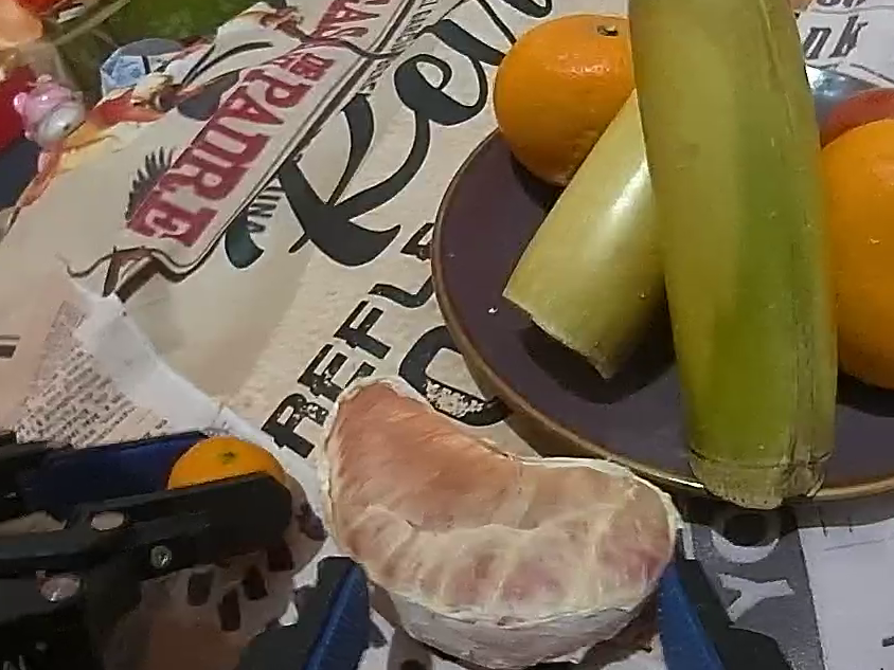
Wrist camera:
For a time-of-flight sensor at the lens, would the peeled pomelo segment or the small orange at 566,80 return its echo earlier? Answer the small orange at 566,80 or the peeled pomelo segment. the peeled pomelo segment
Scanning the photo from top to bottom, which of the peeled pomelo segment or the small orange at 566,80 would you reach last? the peeled pomelo segment
